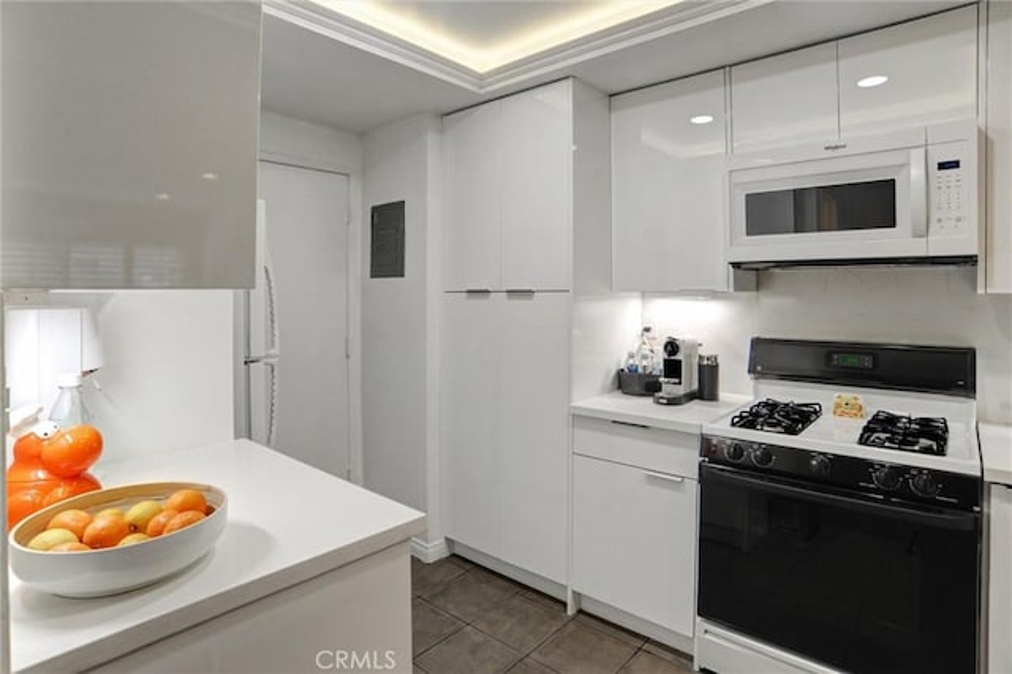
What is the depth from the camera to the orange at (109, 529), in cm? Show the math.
Opposite edges: (81, 538), (129, 524)
Real size parallel to the image plane ≈ 8.0 cm
Size in pixels = √((129 - 81)² + (538 - 524)²) = 50 px
Focal length ≈ 590 px
Depth = focal length · real size / size in pixels = 590 · 8.0 / 50 = 94.4 cm
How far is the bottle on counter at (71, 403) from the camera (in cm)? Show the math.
Opposite edges: (69, 373), (68, 427)
Real size parallel to the image plane ≈ 12.6 cm
Size in pixels = √((69 - 68)² + (427 - 373)²) = 54 px
Depth = focal length · real size / size in pixels = 590 · 12.6 / 54 = 137.7 cm
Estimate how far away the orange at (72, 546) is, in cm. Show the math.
Opposite edges: (49, 549), (89, 548)
Real size parallel to the image plane ≈ 6.1 cm
Size in pixels = √((89 - 49)² + (549 - 548)²) = 40 px
Depth = focal length · real size / size in pixels = 590 · 6.1 / 40 = 90.0 cm
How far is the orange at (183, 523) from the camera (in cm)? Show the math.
Opposite edges: (162, 531), (206, 514)
Real size parallel to the image plane ≈ 7.9 cm
Size in pixels = √((206 - 162)² + (531 - 514)²) = 47 px
Depth = focal length · real size / size in pixels = 590 · 7.9 / 47 = 99.2 cm
